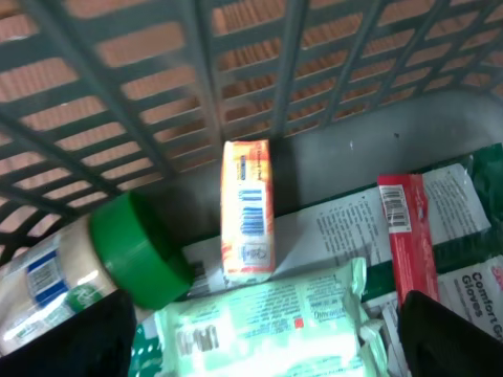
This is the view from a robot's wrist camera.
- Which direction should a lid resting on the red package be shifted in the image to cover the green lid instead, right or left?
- Left.
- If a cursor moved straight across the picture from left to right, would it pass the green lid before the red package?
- Yes.
